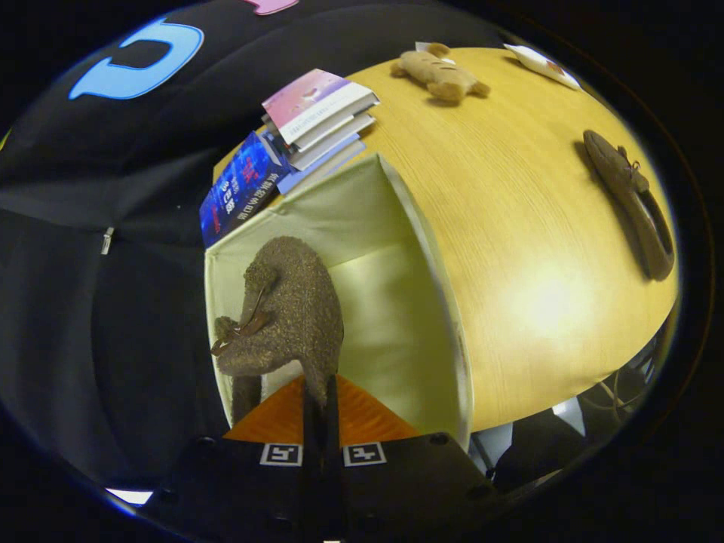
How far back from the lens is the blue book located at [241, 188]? 38.3 cm
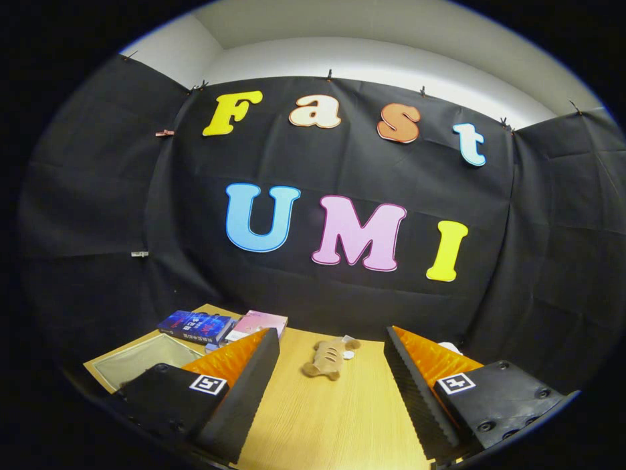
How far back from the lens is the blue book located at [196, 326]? 64.2 cm
